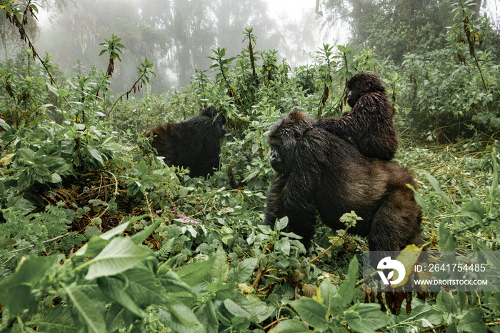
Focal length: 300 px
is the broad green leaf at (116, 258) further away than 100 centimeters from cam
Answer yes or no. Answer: No.
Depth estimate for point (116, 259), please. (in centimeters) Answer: 57.1 centimeters.
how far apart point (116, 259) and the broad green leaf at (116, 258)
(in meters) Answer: 0.003 meters.
